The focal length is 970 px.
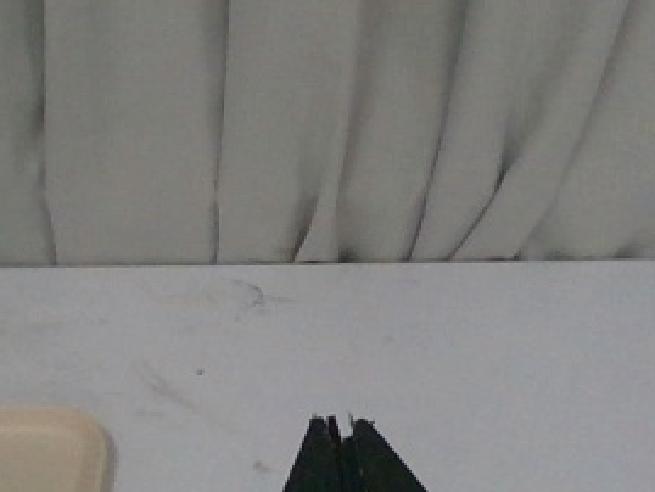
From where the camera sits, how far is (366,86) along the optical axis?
532 mm

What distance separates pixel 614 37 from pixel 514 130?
0.07 m

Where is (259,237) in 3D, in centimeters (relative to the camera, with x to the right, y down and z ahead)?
(-4.3, -0.6, 60.1)

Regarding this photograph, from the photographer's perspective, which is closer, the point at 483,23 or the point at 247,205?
the point at 483,23

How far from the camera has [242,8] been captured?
0.48 metres

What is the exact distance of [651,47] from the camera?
21.20 inches

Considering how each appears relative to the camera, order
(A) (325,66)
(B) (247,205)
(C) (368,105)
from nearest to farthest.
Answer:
(A) (325,66) < (C) (368,105) < (B) (247,205)

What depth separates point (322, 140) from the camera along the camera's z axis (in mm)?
545

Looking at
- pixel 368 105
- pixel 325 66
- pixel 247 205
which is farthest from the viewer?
pixel 247 205

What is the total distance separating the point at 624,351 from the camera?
1.863ft

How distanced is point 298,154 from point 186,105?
71mm

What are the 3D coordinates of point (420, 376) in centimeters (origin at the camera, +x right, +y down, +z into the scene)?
(4.9, 7.0, 53.6)

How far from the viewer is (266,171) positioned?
0.56 metres

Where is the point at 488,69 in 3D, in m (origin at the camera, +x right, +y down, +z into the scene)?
(0.085, -0.095, 0.527)

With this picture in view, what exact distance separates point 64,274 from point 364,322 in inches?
7.48

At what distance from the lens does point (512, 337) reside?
1.877 feet

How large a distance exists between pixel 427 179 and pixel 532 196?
0.212ft

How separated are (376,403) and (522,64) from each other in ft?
0.65

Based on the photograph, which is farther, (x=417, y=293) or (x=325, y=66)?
(x=417, y=293)

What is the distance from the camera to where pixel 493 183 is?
0.58 metres

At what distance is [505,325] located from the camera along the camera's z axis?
1.906ft

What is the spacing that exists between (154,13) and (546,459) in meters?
0.29

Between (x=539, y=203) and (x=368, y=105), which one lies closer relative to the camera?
(x=368, y=105)
